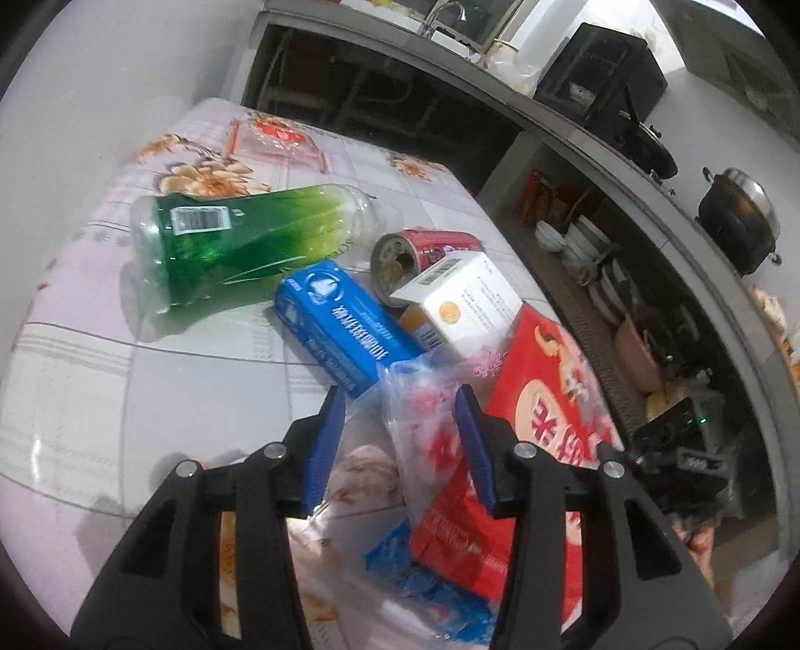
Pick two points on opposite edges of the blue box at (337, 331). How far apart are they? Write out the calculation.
Actual size ≈ 5.4 cm
Edges: (312, 356), (372, 298)
Size in the image = √((372 − 312)² + (356 − 298)²) = 83 px
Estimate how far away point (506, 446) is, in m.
0.08
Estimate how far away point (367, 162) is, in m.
0.46
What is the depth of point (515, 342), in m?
0.17
